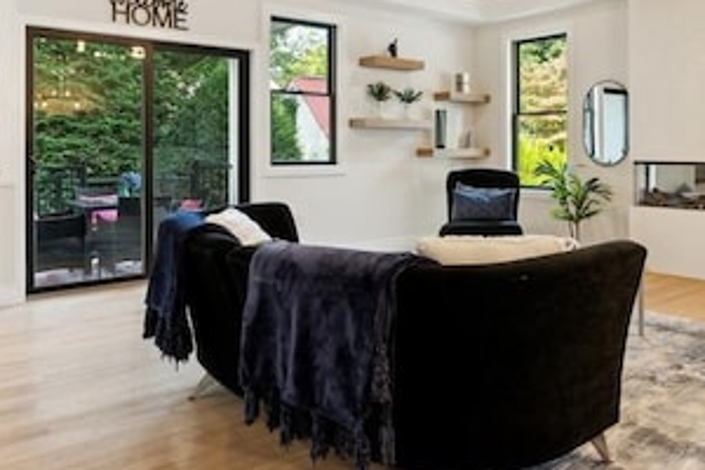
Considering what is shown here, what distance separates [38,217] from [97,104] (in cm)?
95

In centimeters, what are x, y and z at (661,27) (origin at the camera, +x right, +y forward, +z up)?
(277, 531, 186)

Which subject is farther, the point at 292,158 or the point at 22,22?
the point at 292,158

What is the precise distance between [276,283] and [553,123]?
525cm

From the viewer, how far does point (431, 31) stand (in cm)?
721

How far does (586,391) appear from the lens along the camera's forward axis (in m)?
2.19

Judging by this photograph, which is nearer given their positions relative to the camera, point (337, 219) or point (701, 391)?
point (701, 391)

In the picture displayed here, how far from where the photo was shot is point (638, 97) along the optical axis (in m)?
5.62

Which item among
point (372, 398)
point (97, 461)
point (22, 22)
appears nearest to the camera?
point (372, 398)

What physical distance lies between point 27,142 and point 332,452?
12.8ft

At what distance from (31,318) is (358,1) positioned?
386cm

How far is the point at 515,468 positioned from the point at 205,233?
5.32ft

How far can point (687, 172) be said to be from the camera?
5.38 m

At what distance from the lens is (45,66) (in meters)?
5.39

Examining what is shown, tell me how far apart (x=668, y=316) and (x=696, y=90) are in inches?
86.4

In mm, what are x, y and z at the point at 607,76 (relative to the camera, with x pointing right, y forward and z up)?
(2594, 6187, 1609)

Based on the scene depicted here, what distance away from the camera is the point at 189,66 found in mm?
5959

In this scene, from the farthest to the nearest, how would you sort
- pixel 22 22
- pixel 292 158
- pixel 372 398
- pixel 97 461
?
pixel 292 158, pixel 22 22, pixel 97 461, pixel 372 398

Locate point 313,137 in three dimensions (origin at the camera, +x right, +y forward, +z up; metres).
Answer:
(-0.34, 6.72, 1.01)

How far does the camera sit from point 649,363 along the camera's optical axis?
10.8ft

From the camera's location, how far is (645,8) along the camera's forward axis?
543 centimetres

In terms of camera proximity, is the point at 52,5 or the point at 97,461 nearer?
the point at 97,461

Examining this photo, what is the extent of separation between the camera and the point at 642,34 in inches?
216
